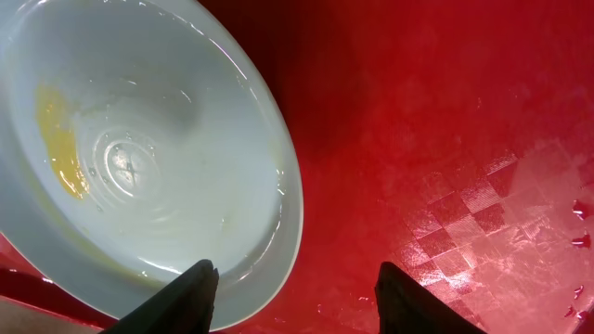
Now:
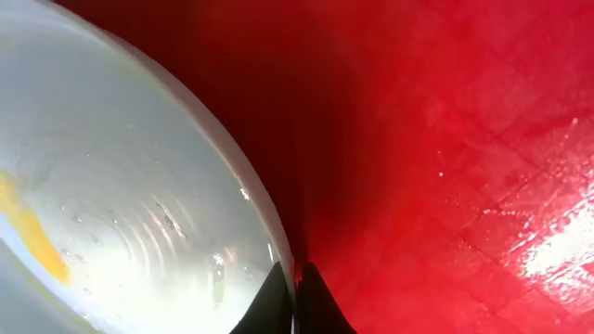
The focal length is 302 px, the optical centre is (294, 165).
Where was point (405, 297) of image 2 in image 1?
[322, 244]
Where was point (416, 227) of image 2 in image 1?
[340, 201]
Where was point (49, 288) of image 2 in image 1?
[46, 190]
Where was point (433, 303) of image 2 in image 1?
[338, 251]
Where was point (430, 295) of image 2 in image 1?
[337, 245]
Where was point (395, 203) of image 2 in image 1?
[332, 184]
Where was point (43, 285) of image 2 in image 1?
[40, 187]
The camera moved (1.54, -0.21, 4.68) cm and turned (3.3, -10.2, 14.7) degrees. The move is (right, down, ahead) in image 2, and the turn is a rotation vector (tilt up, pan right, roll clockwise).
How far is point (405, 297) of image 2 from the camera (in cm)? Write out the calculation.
Same point in image 1: (322, 244)
Lens distortion: small
Without the rotation = (322, 244) rotated by (-3.3, 10.2, -14.7) degrees = (401, 249)
Shift in y = 249 − 297 = -48 px
Pixels from centre = 249 − 165 = 84 px
Depth = (focal length × move down − pixels from centre × move ahead) ÷ shift = (302 × (-0.21) − 84 × 4.68) ÷ (-48) = (-63.42 − 393.12) ÷ (-48) = -456.54 ÷ (-48) = 9.5 cm
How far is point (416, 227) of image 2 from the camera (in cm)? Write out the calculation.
Same point in image 1: (340, 201)
Lens distortion: small
Without the rotation = (340, 201) rotated by (-3.3, 10.2, -14.7) degrees = (408, 200)
Shift in y = 200 − 227 = -27 px
Pixels from centre = 200 − 165 = 35 px
Depth = (focal length × move down − pixels from centre × move ahead) ÷ shift = (302 × (-0.21) − 35 × 4.68) ÷ (-27) = (-63.42 − 163.8) ÷ (-27) = -227.22 ÷ (-27) = 8.4 cm
